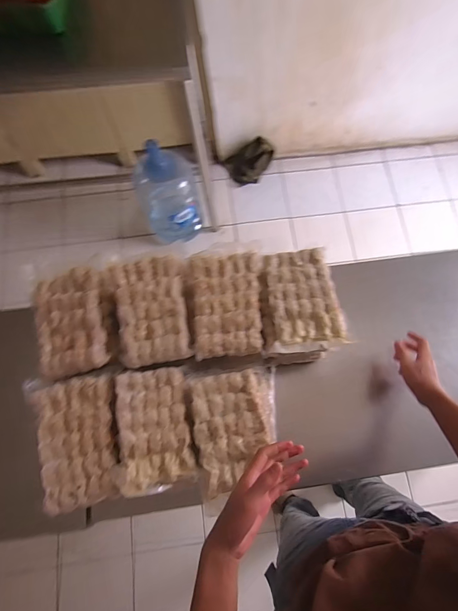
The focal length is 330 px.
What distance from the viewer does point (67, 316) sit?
654 millimetres

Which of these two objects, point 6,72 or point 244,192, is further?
point 244,192

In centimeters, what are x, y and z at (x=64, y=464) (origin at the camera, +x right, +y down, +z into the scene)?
(-27.1, 27.1, 54.7)

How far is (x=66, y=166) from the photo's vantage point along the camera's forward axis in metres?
2.130

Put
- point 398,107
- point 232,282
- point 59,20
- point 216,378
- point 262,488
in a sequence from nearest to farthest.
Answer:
1. point 262,488
2. point 216,378
3. point 232,282
4. point 59,20
5. point 398,107

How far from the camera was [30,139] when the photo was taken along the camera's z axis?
199.6 centimetres

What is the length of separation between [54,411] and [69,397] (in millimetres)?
36

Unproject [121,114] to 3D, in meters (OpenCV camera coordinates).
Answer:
(-0.492, -0.880, 1.831)

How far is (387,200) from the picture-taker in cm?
180.7

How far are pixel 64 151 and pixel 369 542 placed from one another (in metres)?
2.290

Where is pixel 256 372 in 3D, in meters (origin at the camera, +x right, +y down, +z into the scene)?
(0.054, 0.132, 0.602)

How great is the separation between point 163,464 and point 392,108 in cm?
200.8

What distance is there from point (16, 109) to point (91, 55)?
2.539 feet

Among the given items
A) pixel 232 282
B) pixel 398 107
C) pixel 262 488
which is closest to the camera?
pixel 262 488

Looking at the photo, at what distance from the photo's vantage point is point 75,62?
4.417 feet

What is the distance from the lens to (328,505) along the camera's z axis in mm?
1270

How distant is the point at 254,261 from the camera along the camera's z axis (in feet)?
2.234

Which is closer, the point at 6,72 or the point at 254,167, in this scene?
the point at 6,72

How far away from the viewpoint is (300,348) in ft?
1.950

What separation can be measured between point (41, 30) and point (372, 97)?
138.2 centimetres

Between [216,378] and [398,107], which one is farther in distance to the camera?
[398,107]

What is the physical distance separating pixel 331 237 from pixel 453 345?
3.736 feet

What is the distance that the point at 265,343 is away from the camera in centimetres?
62.5
